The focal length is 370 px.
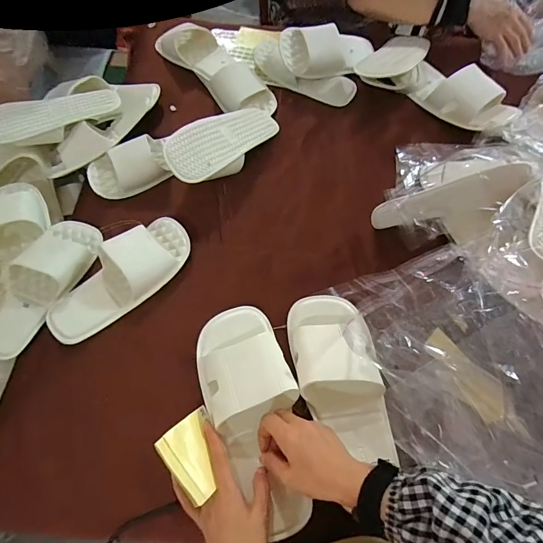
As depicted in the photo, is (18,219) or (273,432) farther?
(18,219)

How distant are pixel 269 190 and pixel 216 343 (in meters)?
0.28

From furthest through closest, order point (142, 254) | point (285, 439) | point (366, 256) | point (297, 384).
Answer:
1. point (366, 256)
2. point (142, 254)
3. point (297, 384)
4. point (285, 439)

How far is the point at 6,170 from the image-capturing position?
65.1 cm

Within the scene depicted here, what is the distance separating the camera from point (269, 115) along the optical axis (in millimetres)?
693

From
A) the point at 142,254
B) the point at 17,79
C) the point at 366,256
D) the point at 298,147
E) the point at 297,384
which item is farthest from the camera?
the point at 17,79

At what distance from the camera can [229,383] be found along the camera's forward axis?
471 millimetres

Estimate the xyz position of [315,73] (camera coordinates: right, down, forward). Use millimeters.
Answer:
(84, -380, 704)

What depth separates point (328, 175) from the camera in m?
0.67

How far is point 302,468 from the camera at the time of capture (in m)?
0.39

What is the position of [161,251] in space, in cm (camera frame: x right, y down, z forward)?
(-16.7, -3.1, 55.8)

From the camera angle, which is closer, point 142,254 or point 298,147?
point 142,254

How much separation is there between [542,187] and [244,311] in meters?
0.45

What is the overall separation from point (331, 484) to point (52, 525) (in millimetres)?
358

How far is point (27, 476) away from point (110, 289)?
25.8cm

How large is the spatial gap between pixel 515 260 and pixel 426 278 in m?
0.11

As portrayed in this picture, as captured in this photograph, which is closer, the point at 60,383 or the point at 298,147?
the point at 60,383

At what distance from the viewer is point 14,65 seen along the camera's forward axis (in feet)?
2.44

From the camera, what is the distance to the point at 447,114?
2.273 feet

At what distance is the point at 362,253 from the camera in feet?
1.98

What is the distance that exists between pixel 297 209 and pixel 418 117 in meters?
0.31

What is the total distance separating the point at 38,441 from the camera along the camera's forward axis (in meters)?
0.48

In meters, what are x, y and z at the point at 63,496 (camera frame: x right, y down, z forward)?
(-0.266, 0.287, 0.468)
